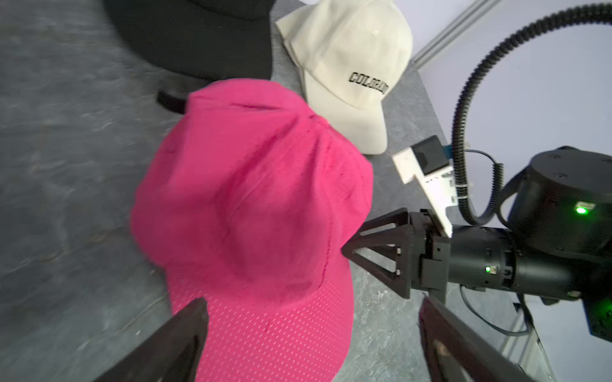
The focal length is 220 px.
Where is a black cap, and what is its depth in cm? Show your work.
Location: (205, 38)
Edge pixels: (124, 39), (270, 39)
Size in the image = 270 - 124 = 146 px
True size ≈ 16.6 cm
Depth = focal length × true size / size in the image = 220 × 16.6 / 146 = 25.0 cm
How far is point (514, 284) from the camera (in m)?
0.18
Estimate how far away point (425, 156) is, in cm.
20.3
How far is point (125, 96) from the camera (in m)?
0.20
